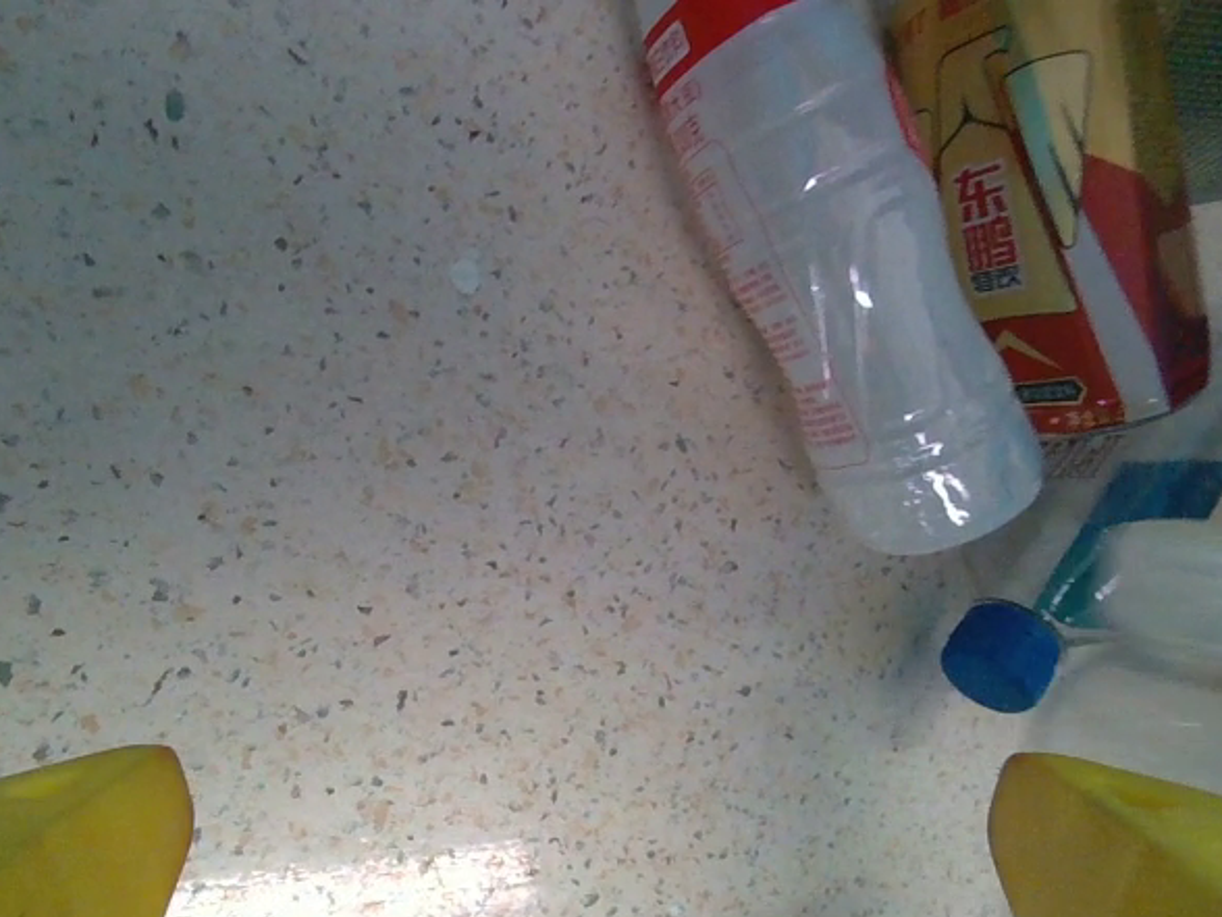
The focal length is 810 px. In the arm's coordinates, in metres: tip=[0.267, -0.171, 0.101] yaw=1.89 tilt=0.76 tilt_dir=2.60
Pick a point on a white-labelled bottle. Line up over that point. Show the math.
White-labelled bottle: at (790, 134)
Spot straight below the gripper: (336, 662)
Gap right in the image ≈ 0.084 m
Gap up in the image ≈ 0.112 m
Image right, in the arm's axes = (cos(yaw), sin(yaw)) = (cos(1.89), sin(1.89)) = (-0.314, 0.949)
Image up, in the arm's axes = (-sin(yaw), cos(yaw)) = (-0.949, -0.314)
Move = gap right × image right + gap up × image up = 0.084 × (-0.314, 0.949) + 0.112 × (-0.949, -0.314) = (-0.133, 0.045) m
Goal = tip + move = (0.267, -0.171) + (-0.133, 0.045) = (0.134, -0.126) m
Distance to move = √((-0.133)² + 0.045²) = 0.140 m
Lined up already (within 0.02 m)? 0.140 ≥ 0.02, so no
